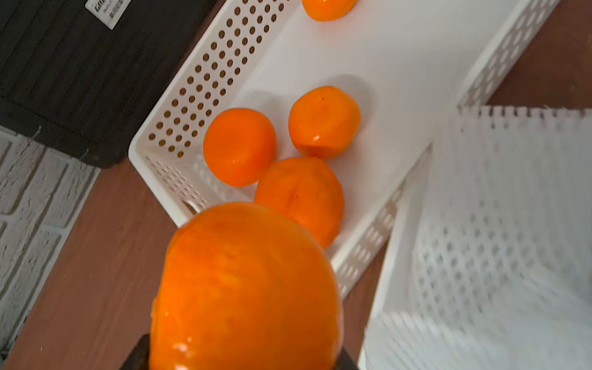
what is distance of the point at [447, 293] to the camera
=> about 19.8 centimeters
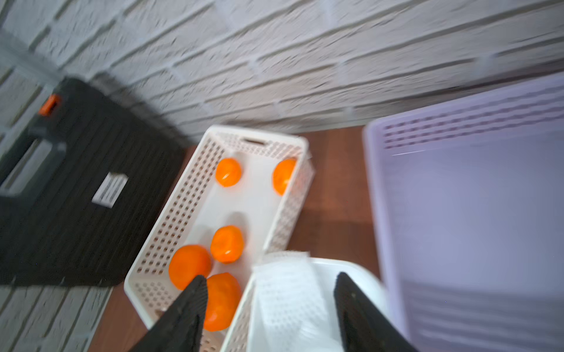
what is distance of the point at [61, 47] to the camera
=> about 41.0 centimeters
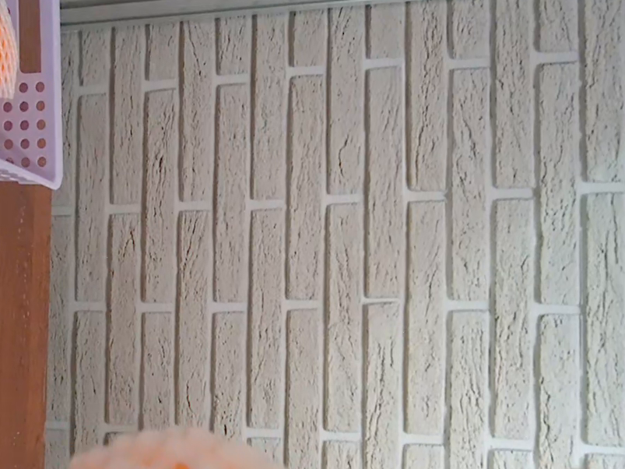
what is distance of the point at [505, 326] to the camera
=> about 63.2 centimeters
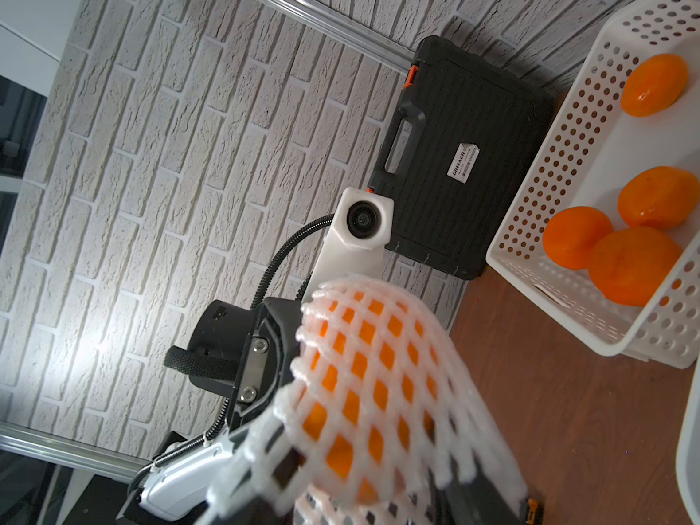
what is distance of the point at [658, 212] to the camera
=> about 27.0 centimeters
